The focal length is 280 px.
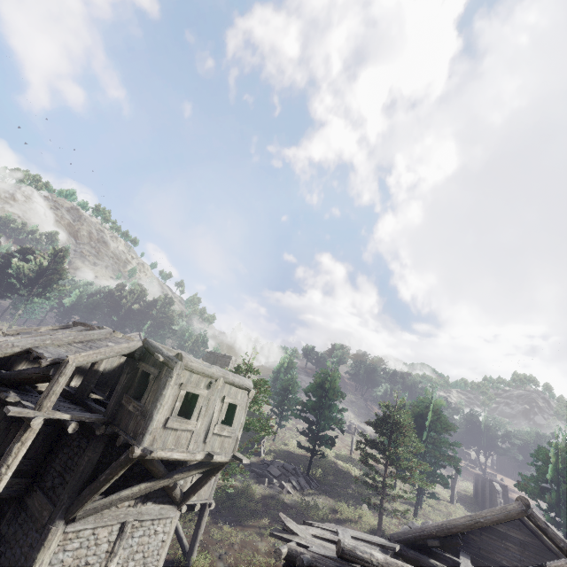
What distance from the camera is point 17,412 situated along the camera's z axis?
803cm

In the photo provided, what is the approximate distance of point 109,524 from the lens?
10.0 meters

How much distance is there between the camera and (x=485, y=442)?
200 ft

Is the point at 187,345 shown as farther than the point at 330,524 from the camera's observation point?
Yes

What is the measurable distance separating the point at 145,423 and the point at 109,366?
9.67 meters

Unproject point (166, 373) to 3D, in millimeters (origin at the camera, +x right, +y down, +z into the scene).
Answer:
(-4029, 3110, 9805)

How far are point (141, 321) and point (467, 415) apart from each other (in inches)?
3006

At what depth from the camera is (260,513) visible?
19.3m

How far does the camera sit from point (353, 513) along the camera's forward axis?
22.6 m

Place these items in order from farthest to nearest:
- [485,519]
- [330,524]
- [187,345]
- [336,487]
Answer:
1. [187,345]
2. [336,487]
3. [330,524]
4. [485,519]

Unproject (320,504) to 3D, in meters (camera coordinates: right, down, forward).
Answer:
(2.95, 17.75, 22.77)

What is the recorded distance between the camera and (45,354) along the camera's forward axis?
367 inches

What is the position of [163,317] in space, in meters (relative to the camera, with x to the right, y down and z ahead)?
(-26.82, 7.62, 63.34)

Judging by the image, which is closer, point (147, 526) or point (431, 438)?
point (147, 526)

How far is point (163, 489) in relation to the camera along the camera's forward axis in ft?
39.0

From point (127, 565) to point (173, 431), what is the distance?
5.85 meters

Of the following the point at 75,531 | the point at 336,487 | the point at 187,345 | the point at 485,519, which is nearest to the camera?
the point at 75,531

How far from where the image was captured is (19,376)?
983 cm

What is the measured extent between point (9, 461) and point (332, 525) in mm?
12081

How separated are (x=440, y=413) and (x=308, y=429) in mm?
13749

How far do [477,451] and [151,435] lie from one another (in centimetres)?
7632

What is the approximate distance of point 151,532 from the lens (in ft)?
37.5

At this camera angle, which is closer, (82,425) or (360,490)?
(82,425)
